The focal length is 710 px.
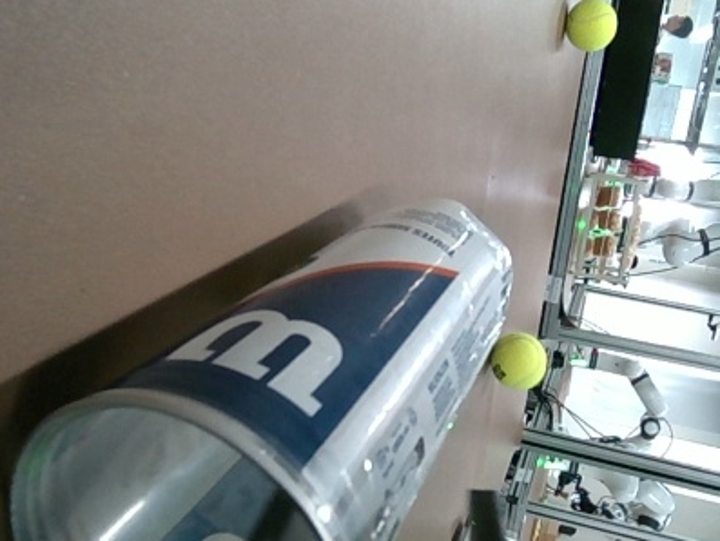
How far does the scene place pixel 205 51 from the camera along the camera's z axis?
18.7 centimetres

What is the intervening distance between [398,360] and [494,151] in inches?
17.97

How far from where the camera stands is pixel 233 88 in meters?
0.20

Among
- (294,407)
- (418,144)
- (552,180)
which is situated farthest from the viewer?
(552,180)

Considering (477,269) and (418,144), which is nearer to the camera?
(477,269)

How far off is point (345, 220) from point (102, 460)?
0.16 meters

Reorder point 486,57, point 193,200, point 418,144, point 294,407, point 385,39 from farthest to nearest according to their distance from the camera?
point 486,57
point 418,144
point 385,39
point 193,200
point 294,407

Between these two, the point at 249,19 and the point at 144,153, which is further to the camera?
the point at 249,19

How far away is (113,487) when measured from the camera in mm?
171

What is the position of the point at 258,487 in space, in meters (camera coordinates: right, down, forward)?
(-0.027, 0.060, 0.195)

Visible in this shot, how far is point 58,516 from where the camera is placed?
0.16 meters

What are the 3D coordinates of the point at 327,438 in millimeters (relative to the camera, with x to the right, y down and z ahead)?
(-6, 34, 141)

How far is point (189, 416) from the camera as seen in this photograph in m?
0.14

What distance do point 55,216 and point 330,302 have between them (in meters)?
0.07

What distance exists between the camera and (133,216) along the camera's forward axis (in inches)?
6.77

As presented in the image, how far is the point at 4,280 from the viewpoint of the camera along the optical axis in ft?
0.46

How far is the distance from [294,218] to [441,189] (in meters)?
0.21

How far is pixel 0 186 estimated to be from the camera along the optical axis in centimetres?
13.5

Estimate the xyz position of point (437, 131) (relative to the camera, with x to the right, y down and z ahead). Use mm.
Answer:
(47, -82, 415)

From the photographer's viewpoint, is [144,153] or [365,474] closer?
[365,474]

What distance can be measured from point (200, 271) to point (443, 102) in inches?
9.98

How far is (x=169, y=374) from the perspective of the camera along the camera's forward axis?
0.478ft
